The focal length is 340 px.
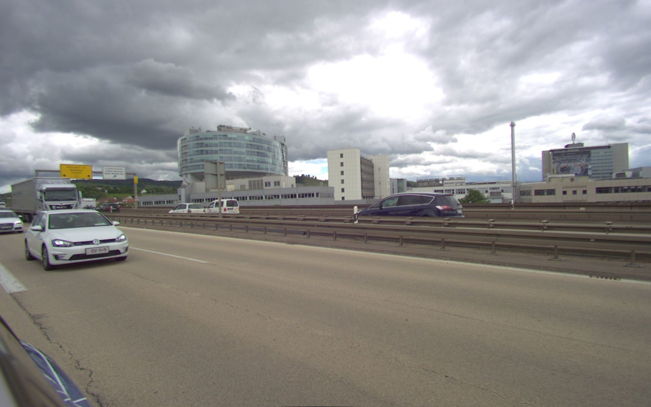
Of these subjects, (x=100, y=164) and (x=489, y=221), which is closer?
(x=489, y=221)

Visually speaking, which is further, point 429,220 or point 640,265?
point 429,220

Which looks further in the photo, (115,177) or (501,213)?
(115,177)

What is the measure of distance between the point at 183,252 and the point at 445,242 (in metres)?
8.00

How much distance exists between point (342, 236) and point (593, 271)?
24.9 feet

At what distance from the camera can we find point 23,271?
7.81 m

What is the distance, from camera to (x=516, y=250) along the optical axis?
28.8 feet

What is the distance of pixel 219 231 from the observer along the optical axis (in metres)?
16.7

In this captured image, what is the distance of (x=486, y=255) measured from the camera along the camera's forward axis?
8316 millimetres

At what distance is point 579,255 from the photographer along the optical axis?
26.0 ft

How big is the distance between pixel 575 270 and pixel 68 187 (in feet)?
117

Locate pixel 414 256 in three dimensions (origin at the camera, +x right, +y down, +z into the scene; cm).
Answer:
(244, 137, 881)

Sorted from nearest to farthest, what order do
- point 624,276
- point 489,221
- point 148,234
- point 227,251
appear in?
1. point 624,276
2. point 489,221
3. point 227,251
4. point 148,234

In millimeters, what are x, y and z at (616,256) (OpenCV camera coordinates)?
(6608, 1164, 7540)

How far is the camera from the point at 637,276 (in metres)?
6.19

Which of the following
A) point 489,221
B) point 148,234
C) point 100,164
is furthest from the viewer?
point 100,164

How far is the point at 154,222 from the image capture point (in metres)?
23.0

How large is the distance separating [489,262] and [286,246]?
6.18 m

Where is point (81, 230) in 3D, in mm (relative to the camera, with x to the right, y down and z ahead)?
(-6761, 762, 9581)

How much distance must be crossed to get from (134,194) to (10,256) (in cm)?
6086

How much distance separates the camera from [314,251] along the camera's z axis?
1003 cm

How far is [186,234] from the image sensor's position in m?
16.6

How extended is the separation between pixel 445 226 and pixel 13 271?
38.8 ft
